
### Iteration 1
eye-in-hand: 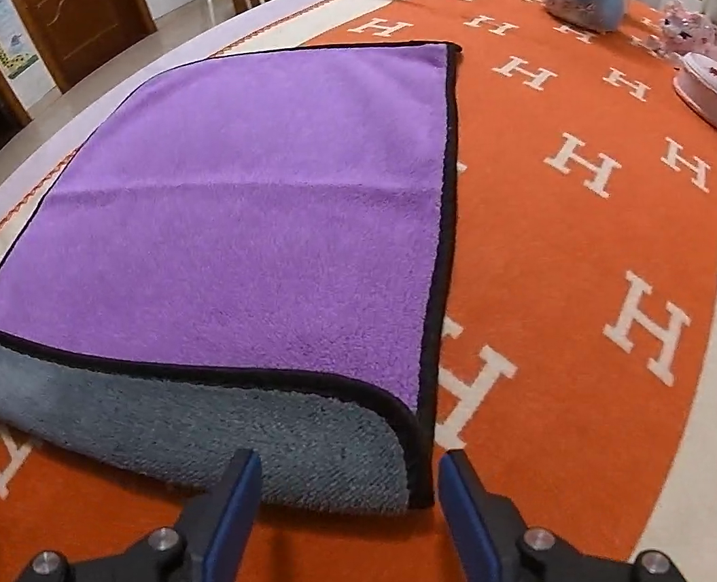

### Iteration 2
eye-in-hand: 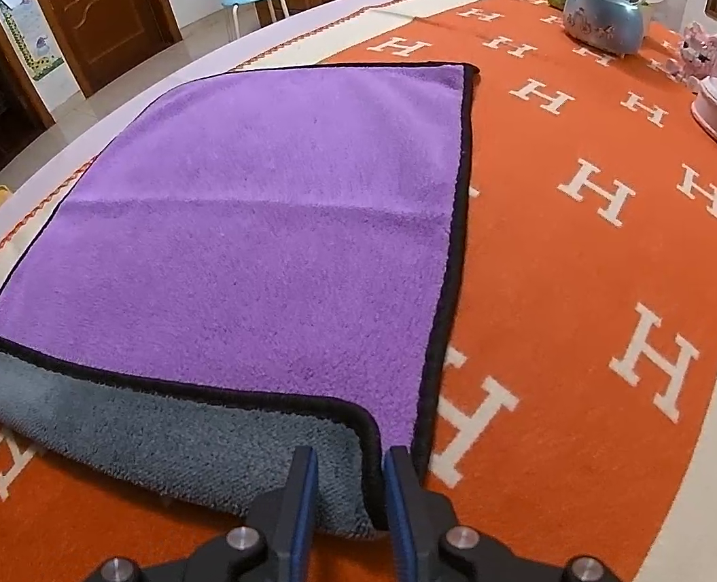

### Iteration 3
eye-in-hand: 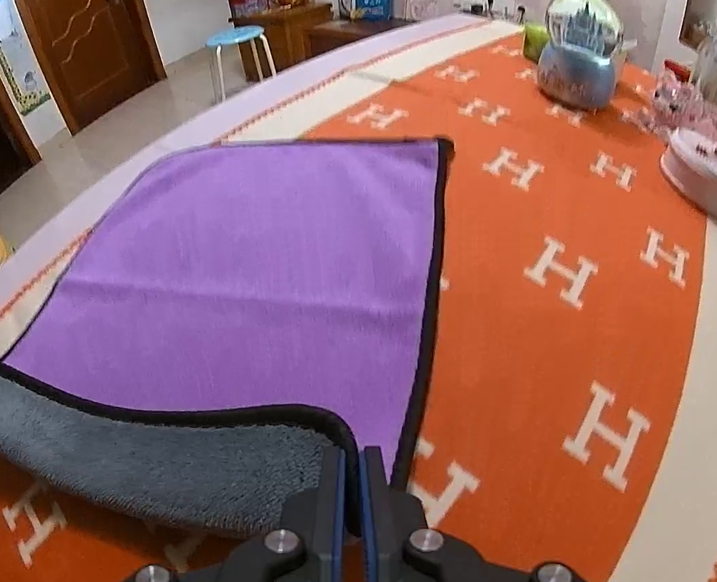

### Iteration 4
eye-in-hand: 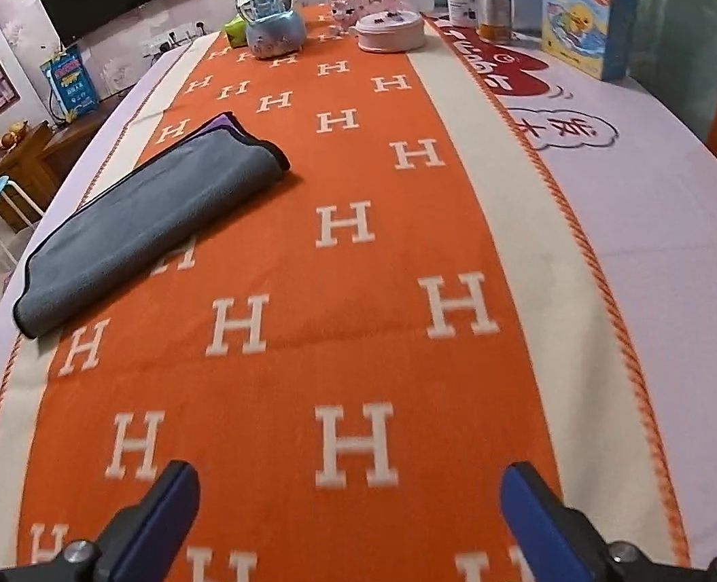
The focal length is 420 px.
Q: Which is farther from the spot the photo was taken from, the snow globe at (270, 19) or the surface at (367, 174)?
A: the snow globe at (270, 19)
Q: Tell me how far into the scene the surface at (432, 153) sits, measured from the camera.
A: about 36.8 cm
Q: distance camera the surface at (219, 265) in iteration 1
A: about 19.3 cm
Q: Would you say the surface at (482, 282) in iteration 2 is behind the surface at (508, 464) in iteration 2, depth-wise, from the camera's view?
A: yes
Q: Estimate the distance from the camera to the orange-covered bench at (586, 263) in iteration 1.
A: about 18.6 cm
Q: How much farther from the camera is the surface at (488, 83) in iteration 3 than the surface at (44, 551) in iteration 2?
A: 34.1 cm
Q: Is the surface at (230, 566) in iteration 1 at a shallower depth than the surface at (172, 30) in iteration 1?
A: yes
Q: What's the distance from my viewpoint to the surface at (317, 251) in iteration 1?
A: about 19.2 cm
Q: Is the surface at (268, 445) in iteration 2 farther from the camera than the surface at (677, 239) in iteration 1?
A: no
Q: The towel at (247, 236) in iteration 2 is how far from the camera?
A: about 21.2 cm
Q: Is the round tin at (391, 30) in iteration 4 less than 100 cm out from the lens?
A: yes
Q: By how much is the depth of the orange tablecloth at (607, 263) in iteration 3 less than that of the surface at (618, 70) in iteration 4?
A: 19.0 cm
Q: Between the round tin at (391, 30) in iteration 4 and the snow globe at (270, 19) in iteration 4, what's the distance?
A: about 20.5 cm
